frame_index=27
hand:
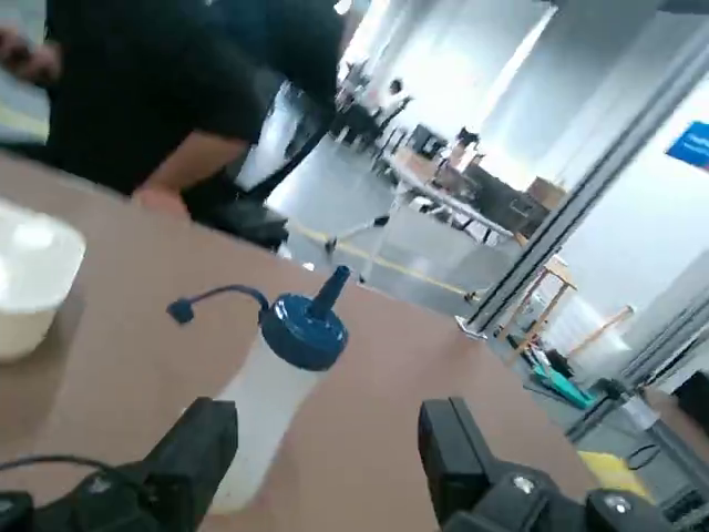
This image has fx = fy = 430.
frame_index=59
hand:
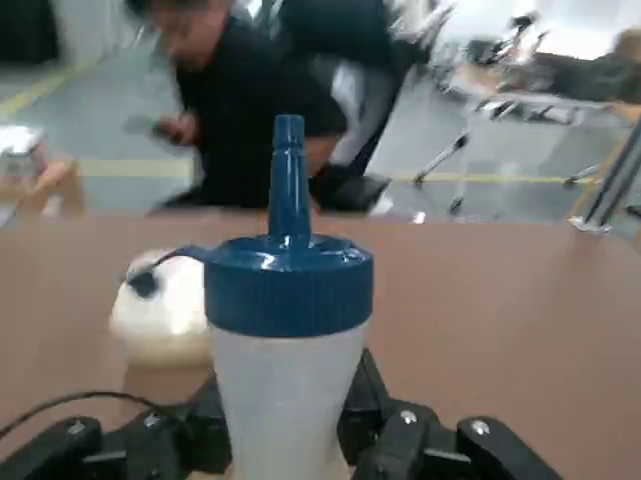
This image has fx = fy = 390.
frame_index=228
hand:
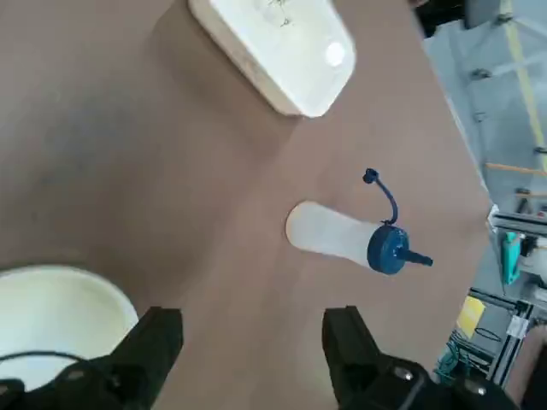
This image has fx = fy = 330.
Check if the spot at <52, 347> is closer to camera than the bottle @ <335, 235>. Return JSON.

{"value": true}

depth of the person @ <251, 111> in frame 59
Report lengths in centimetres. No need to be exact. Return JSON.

{"value_cm": 93}

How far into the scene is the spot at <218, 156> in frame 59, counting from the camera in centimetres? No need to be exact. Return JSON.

{"value_cm": 103}

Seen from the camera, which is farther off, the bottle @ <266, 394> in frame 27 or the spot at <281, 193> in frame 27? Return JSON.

{"value": "spot at <281, 193> in frame 27"}

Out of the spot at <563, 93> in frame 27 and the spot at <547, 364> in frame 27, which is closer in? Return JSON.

{"value": "spot at <547, 364> in frame 27"}

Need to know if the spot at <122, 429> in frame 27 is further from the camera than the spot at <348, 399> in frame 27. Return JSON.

{"value": false}

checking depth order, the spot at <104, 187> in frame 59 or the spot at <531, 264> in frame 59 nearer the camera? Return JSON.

{"value": "spot at <531, 264> in frame 59"}

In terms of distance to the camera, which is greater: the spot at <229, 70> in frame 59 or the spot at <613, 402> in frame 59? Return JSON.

{"value": "spot at <229, 70> in frame 59"}

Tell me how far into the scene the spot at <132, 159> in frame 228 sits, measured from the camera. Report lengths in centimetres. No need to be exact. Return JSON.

{"value_cm": 34}

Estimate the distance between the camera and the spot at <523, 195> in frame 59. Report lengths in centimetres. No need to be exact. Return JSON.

{"value_cm": 290}

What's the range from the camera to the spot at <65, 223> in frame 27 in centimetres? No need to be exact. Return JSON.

{"value_cm": 47}

